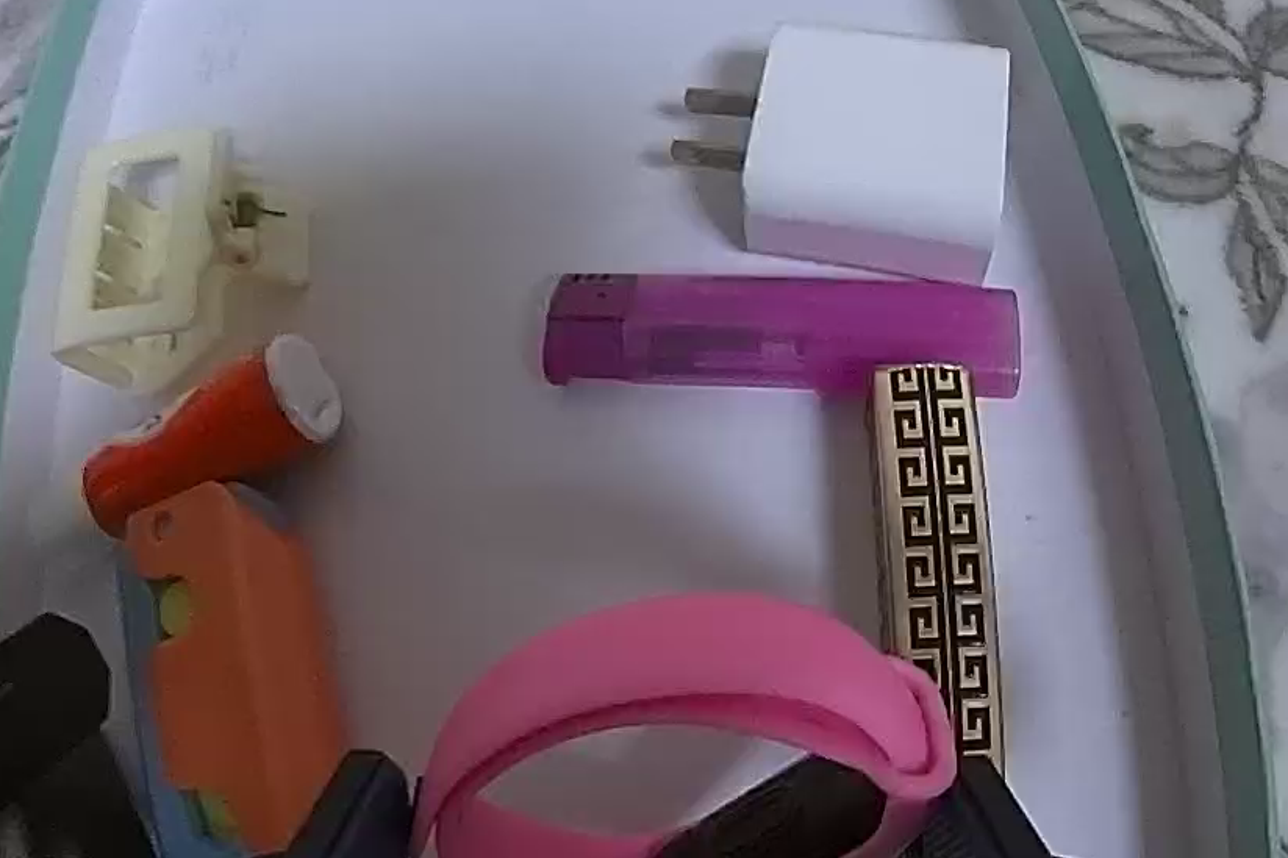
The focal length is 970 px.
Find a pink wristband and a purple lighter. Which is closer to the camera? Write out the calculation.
Pink wristband: pixel (729, 663), depth ≈ 9.7 cm
Purple lighter: pixel (772, 332), depth ≈ 15.4 cm
Comparison: 9.7 < 15.4
Closer to the camera: pink wristband
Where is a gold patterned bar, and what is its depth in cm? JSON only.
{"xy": [929, 450], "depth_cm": 13.5}
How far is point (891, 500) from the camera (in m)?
0.13
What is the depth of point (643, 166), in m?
0.18
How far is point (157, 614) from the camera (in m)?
0.15
